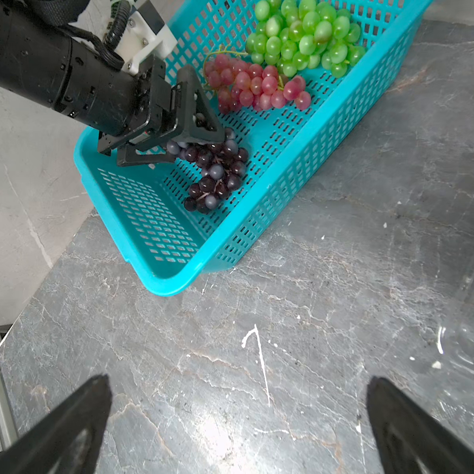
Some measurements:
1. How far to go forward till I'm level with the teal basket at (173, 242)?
191 millimeters
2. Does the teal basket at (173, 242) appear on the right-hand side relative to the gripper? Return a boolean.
False
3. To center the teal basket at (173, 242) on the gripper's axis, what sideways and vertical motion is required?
76 millimeters to the left, 45 millimeters down
